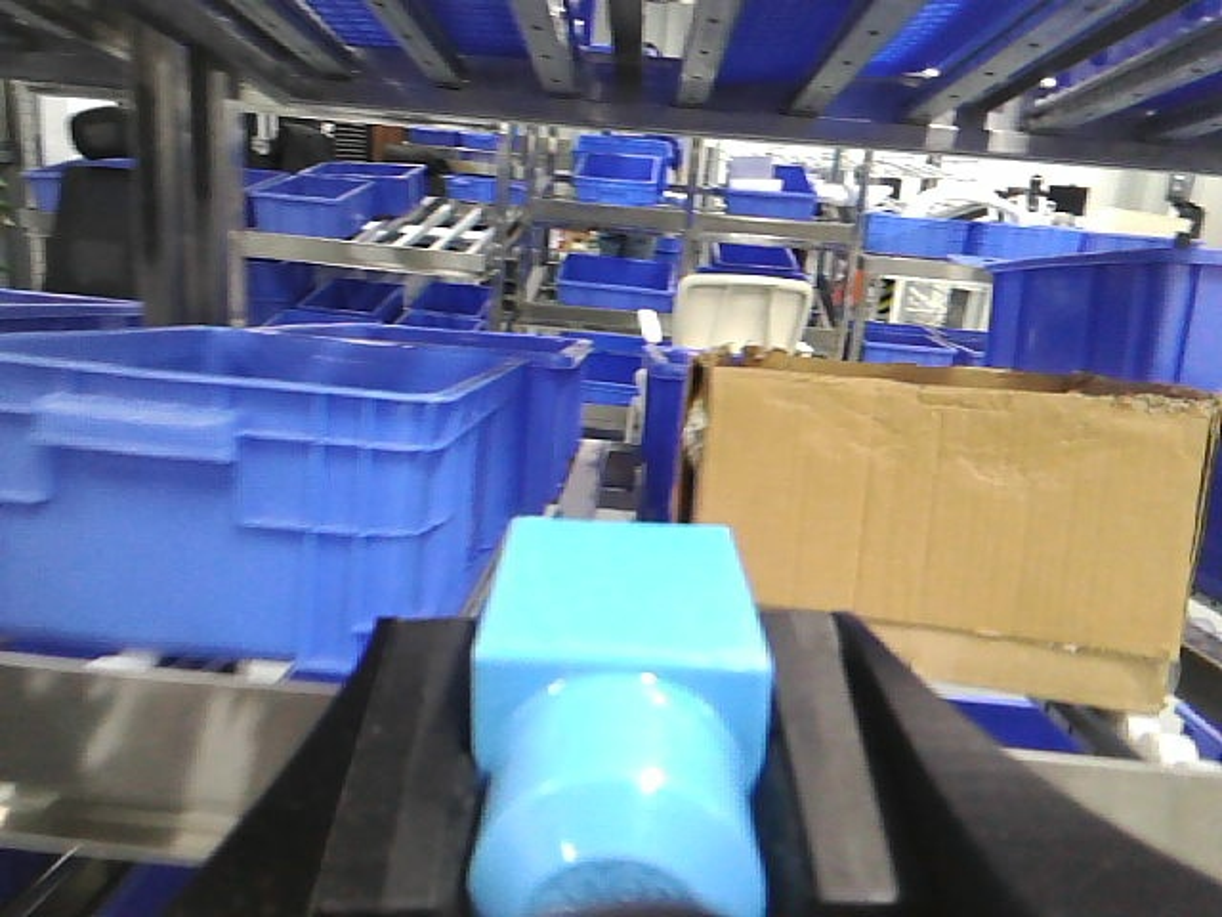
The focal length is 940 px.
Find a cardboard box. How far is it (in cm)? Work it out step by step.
Location: (938, 505)
Endpoints: (695, 469), (1196, 558)
Apparent size = sqrt((1196 - 695)^2 + (558 - 469)^2) = 509 px
True size ≈ 29.7 cm
Depth = focal length * true size / apparent size = 940 * 29.7 / 509 = 54.8 cm
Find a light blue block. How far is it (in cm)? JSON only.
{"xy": [623, 633], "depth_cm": 9.7}
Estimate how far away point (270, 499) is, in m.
0.511
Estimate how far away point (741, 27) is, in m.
0.980
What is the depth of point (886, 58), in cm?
109.6
